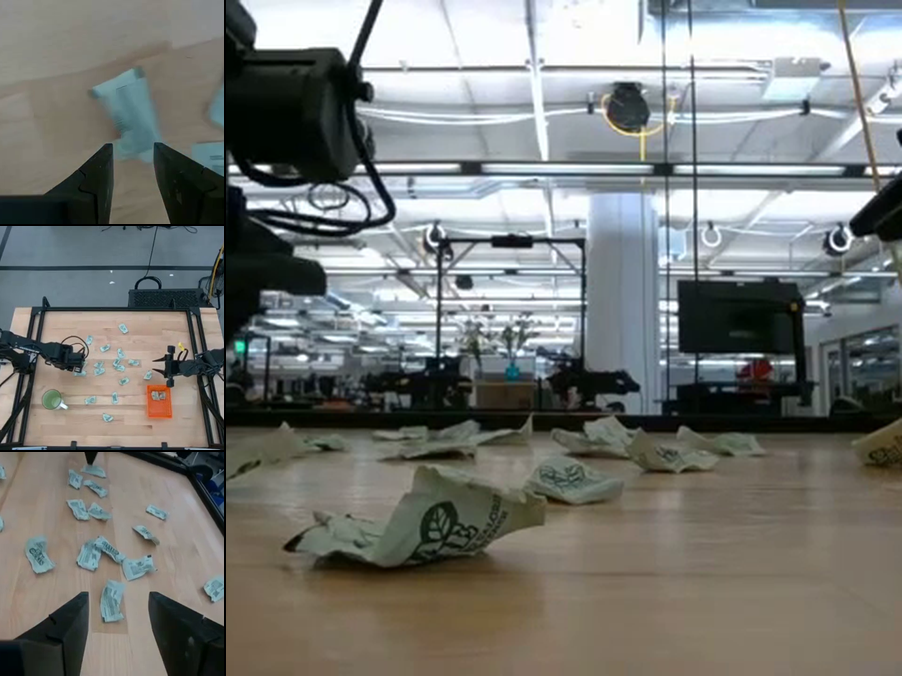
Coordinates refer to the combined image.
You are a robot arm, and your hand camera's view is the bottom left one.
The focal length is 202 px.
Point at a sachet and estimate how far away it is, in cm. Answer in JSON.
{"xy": [112, 601], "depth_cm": 25.8}
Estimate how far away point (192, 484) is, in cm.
64.5
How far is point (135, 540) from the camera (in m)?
0.366
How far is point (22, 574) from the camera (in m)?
0.248
